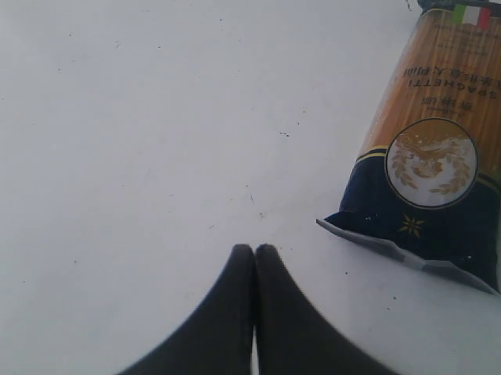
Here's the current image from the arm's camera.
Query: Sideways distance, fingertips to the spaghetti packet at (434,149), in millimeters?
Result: Right: 117 millimeters.
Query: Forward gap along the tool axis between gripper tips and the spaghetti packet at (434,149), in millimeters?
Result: Roughly 137 millimeters.
